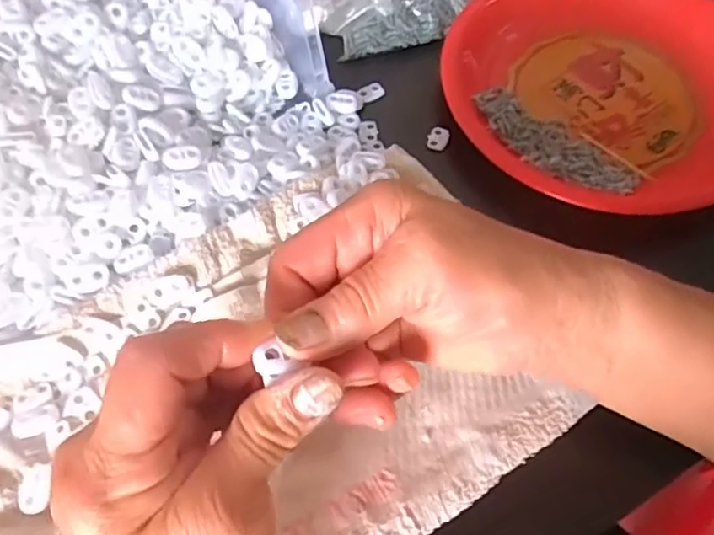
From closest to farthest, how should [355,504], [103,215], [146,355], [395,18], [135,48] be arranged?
[146,355] → [355,504] → [103,215] → [135,48] → [395,18]

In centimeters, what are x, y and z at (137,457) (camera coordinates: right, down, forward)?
(-6.6, 5.8, 19.4)

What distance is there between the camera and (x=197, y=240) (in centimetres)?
36.4

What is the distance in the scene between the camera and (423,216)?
22.5 cm

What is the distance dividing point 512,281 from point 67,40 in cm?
32.9

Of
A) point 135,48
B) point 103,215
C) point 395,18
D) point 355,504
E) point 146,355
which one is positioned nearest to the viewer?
point 146,355

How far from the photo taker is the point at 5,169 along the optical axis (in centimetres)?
37.3

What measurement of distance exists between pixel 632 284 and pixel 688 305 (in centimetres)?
3.0

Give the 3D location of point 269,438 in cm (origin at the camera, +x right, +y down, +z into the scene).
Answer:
(-2.9, 5.8, 21.2)

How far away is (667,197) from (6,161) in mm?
391

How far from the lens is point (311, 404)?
215mm

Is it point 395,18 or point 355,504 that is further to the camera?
point 395,18

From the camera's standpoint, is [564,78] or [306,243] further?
[564,78]

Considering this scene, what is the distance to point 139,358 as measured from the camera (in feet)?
0.655

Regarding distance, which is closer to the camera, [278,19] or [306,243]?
[306,243]

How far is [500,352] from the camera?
0.818 ft

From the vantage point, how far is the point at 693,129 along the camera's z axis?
0.415 metres

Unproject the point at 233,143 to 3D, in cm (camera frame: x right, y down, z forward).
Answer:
(-7.6, -7.7, 40.0)

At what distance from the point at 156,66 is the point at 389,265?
10.32 inches

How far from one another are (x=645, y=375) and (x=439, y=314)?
10.2 centimetres

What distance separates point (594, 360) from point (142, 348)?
17.5 cm

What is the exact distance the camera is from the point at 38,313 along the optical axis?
0.348m

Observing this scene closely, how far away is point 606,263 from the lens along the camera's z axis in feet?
0.826
